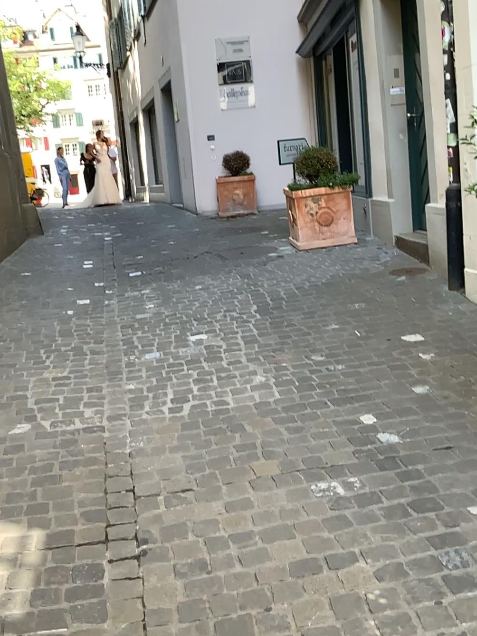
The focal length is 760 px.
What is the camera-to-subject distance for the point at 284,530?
2502mm

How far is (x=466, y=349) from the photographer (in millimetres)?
3968

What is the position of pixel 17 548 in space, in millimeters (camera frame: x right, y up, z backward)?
(-724, -754, -2506)

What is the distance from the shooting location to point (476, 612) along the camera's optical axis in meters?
2.04

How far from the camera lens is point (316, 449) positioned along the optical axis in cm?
304

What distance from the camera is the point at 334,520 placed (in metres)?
2.53

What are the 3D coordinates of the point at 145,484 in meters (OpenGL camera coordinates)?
(-0.35, -0.63, -2.89)

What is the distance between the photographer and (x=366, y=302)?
502 cm

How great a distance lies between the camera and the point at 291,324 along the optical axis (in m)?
4.70

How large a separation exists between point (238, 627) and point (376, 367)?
1980 millimetres

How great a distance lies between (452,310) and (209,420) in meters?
1.96

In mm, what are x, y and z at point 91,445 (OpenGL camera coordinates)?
(-625, -544, -3259)

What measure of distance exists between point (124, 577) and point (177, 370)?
1804mm

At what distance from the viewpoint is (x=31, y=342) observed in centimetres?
480

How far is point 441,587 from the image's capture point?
215 cm
